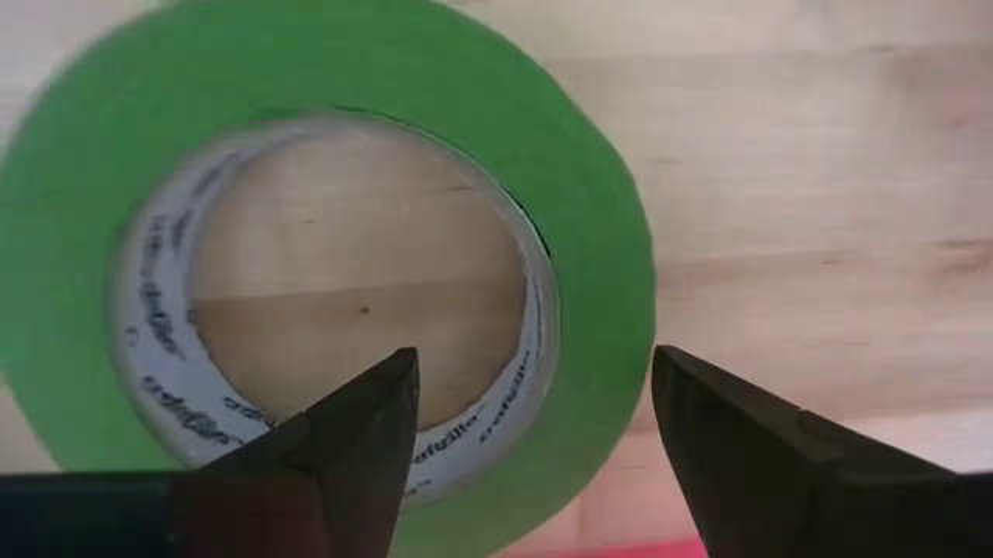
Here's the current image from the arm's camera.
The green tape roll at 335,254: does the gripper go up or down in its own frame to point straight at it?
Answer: up
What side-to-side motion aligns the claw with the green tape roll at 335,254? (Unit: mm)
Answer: 45 millimetres to the left
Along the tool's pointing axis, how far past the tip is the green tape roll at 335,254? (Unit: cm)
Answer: ~1.1 centimetres
